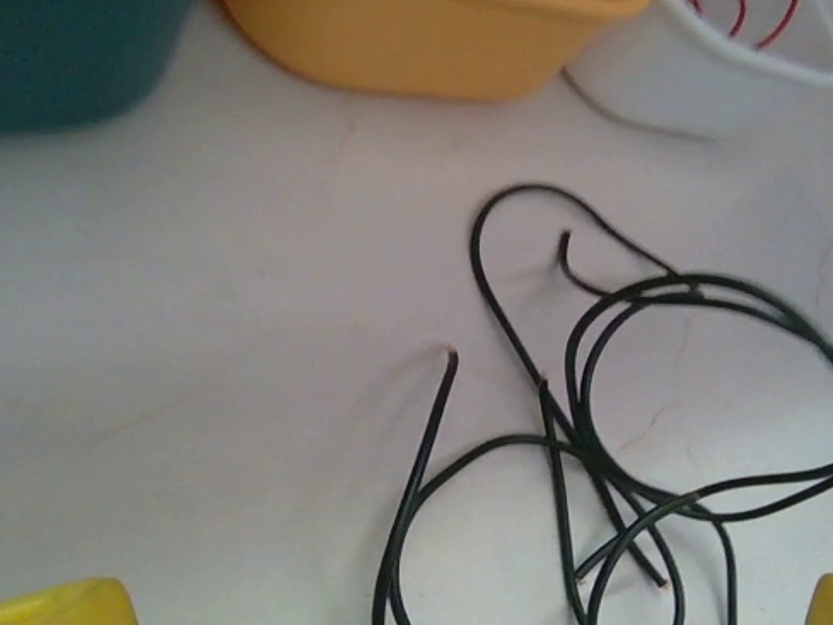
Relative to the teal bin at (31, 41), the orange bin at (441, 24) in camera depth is farther.
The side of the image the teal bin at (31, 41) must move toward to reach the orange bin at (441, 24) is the right.
